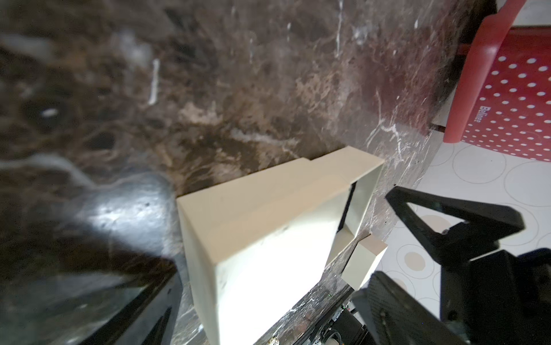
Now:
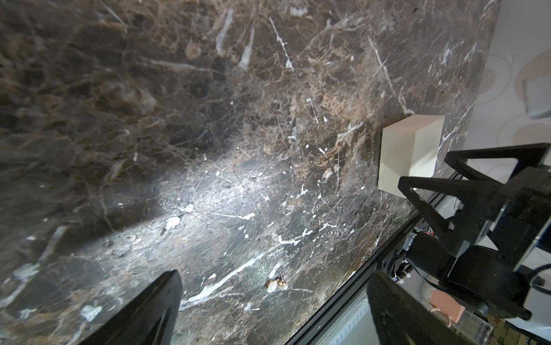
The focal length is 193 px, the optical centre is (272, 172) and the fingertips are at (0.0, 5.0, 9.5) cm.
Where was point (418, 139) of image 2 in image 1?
[376, 260]
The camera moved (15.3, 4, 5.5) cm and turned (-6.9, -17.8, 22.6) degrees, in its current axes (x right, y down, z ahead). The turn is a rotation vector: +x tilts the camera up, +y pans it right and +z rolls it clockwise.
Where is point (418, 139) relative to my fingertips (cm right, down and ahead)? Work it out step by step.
Match in image 1: (376, 260)
Lens distortion: small
Without the rotation = (376, 260) rotated by (6.9, 17.8, -22.6) degrees = (496, 184)
Parallax in x = 496 - 418 = 78 px
Pixels from centre = 496 - 272 = 224 px
Depth = (focal length * move right - pixels from centre * move ahead) / parallax = (193 * 15.3 - 224 * 5.5) / 78 = (2952.9 - 1232) / 78 = 1720.9 / 78 = 22.1 cm
Right of the camera: about 16.7 cm
Down from the camera: about -3.5 cm
From the fingertips = (right, down, depth) - fingertips = (16.7, -3.5, 22.1) - (0.0, 5.0, 9.5) = (16.7, -8.5, 12.6) cm
Between the fingers? no
